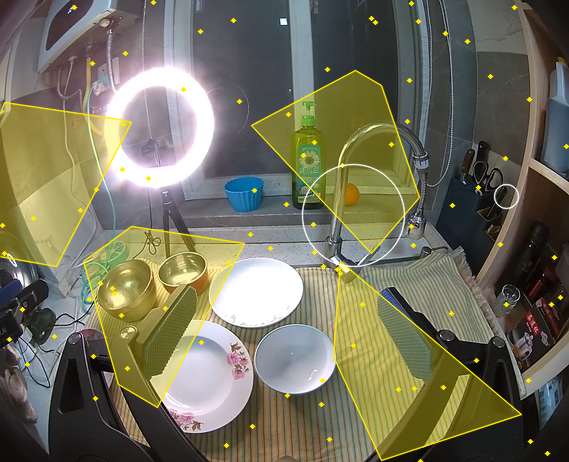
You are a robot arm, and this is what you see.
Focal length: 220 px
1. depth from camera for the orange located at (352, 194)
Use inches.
22.9 inches.
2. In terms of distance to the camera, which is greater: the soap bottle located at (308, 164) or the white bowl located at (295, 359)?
The soap bottle.
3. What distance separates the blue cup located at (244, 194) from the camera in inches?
22.0 inches.
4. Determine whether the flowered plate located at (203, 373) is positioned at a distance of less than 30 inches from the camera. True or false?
True.
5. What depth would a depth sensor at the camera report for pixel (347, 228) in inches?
23.6 inches.
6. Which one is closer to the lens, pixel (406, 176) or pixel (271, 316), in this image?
Pixel (271, 316).
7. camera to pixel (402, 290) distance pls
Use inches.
15.7 inches.
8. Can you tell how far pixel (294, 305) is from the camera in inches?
14.5 inches.
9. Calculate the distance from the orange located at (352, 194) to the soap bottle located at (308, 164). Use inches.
6.1 inches.
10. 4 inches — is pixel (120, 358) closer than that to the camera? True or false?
True.
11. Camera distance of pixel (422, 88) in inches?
19.0 inches.
